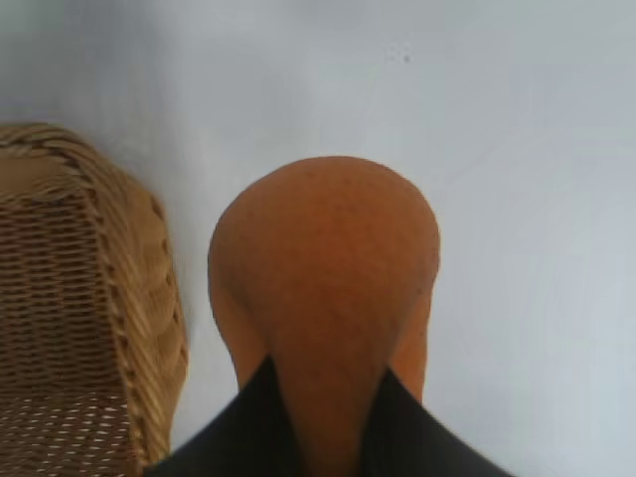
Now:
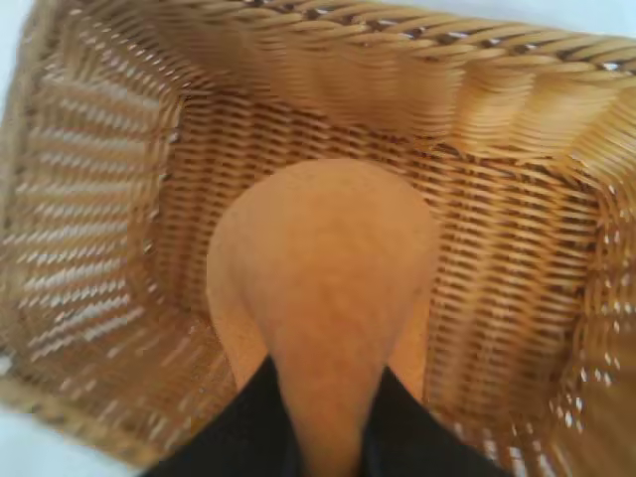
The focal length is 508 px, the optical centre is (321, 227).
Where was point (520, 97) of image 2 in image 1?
out of view
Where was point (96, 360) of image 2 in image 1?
out of view
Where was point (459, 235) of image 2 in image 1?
[67, 260]
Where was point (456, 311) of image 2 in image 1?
[91, 315]
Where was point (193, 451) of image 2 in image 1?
on the gripper
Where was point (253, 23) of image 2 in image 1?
out of view
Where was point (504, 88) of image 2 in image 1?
out of view
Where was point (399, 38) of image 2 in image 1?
out of view
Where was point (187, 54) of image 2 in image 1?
out of view
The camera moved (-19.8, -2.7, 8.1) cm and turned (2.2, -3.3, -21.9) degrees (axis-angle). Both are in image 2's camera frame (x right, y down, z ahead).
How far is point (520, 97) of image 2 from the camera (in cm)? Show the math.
In image 1: out of view, so can't triangulate
Depth by eye ≈ 18.3 cm
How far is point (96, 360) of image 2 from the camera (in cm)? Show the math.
In image 1: out of view, so can't triangulate
Depth by eye ≈ 23.6 cm
